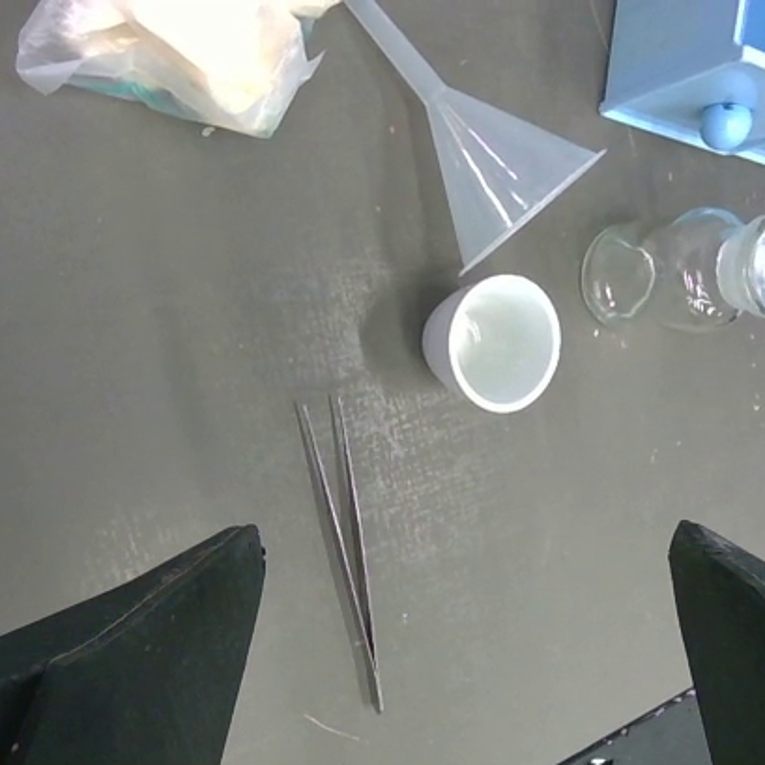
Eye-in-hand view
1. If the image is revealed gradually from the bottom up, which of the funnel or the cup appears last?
the funnel
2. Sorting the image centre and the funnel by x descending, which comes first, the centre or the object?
the object
